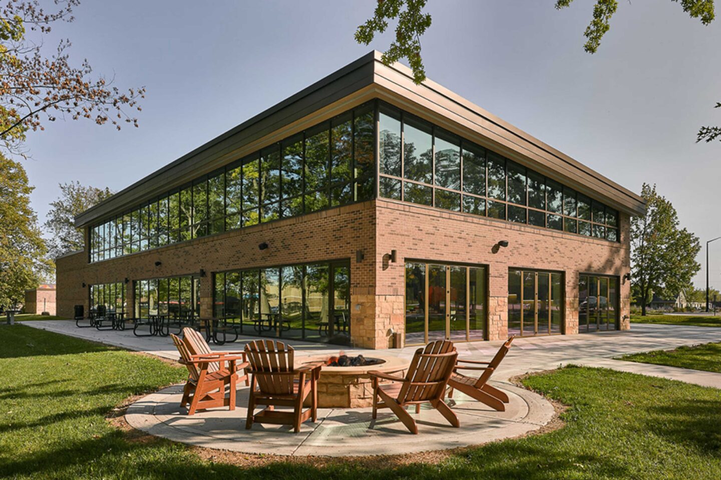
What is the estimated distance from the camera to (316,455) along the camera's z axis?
14.0 ft

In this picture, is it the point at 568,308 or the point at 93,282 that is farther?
the point at 93,282

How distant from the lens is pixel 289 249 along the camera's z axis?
48.2 feet

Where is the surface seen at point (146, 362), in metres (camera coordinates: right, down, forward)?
(-4.53, 2.59, 10.01)

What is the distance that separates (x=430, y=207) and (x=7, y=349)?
41.1ft

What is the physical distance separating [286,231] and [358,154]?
3.82 metres

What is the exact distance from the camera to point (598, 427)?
200 inches

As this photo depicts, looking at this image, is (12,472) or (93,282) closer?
(12,472)

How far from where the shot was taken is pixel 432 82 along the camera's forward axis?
41.3ft

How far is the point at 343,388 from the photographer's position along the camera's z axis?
5.83 meters

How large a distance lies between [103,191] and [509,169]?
55.4 meters

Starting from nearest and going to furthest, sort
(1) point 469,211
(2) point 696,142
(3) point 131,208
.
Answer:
(2) point 696,142
(1) point 469,211
(3) point 131,208

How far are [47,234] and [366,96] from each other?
198 ft

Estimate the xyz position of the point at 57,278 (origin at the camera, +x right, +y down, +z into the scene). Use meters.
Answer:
(-25.62, 3.24, 39.94)

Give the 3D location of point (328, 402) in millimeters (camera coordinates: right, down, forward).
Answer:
(-402, 2026, 5875)

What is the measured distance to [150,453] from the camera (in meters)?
4.26

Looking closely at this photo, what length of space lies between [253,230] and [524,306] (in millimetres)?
9896

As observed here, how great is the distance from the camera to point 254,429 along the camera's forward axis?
16.7ft

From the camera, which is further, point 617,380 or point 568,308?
point 568,308

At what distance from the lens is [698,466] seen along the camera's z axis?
4.03 metres

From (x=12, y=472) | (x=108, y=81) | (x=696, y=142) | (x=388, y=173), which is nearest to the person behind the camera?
(x=12, y=472)

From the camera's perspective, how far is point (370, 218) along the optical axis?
1194 centimetres

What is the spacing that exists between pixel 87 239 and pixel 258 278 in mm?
22996
